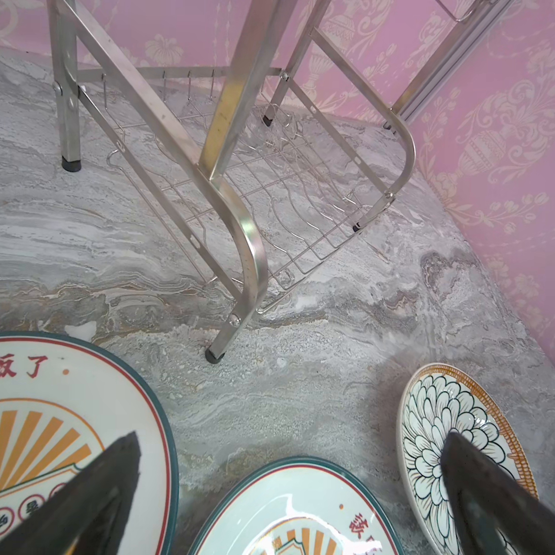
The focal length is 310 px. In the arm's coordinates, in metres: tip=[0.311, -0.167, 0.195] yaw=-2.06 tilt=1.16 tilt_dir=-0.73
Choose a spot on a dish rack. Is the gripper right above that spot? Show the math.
Dish rack: at (264, 206)
Going straight down, the gripper lands at: (171, 487)
Error right in the image ≈ 0.065 m
Error up in the image ≈ 0.303 m
Image right, in the arm's axes = (cos(yaw), sin(yaw)) = (cos(-2.06), sin(-2.06)) = (-0.470, -0.883)
Image up, in the arm's axes = (-sin(yaw), cos(yaw)) = (0.883, -0.470)
Move = error right × image right + error up × image up = 0.065 × (-0.470, -0.883) + 0.303 × (0.883, -0.470) = (0.237, -0.200) m
Target = tip + move = (0.311, -0.167) + (0.237, -0.200) = (0.548, -0.367) m
Length of the move = √(0.237² + (-0.200)²) = 0.310 m
Lined up (within 0.02 m)? 0.310 ≥ 0.02, so no
